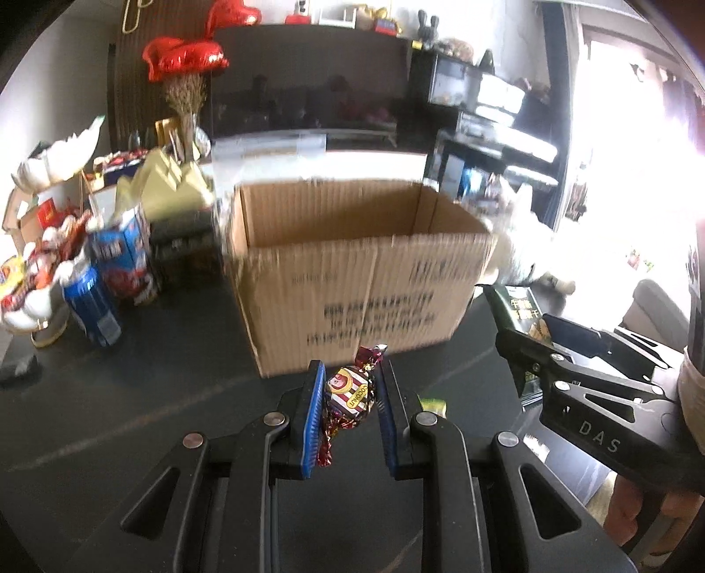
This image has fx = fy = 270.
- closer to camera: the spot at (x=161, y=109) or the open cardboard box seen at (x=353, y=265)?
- The open cardboard box seen at (x=353, y=265)
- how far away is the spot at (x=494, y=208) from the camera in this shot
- About 508 mm
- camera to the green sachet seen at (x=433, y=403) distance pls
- About 256 mm
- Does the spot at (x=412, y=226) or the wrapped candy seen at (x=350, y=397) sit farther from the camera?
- The spot at (x=412, y=226)
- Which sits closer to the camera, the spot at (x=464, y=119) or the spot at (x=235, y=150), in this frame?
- The spot at (x=235, y=150)
